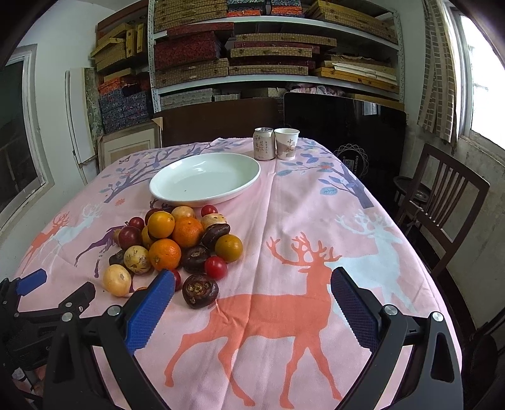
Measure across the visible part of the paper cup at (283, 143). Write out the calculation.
Actual size ≈ 6.1 cm
Opposite edges: (275, 143), (297, 143)
Size in the image = 297 − 275 = 22 px
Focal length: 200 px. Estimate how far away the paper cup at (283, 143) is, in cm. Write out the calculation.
Depth = focal length × actual size ÷ size in the image = 200 × 6.1 ÷ 22 = 55.5 cm
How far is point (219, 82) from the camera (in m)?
1.08
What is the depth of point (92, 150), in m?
1.16
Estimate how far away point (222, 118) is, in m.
1.20
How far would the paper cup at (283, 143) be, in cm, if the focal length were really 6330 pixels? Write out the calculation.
Depth = focal length × actual size ÷ size in the image = 6330 × 6.1 ÷ 22 = 1755.1 cm
